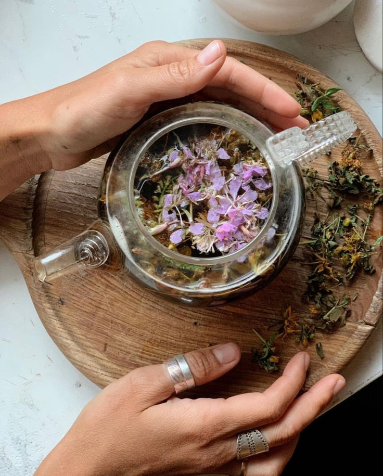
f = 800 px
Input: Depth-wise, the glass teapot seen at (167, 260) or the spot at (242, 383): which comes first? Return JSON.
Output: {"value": "glass teapot seen at (167, 260)"}
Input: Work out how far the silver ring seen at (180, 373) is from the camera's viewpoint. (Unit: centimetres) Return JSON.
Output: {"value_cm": 49.5}
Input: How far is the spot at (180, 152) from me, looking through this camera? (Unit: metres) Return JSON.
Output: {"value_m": 0.451}
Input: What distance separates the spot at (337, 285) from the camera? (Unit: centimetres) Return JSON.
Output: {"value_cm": 51.7}
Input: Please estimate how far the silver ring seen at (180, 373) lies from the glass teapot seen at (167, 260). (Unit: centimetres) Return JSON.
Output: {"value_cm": 8.9}
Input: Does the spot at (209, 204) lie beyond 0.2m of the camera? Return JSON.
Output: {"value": true}
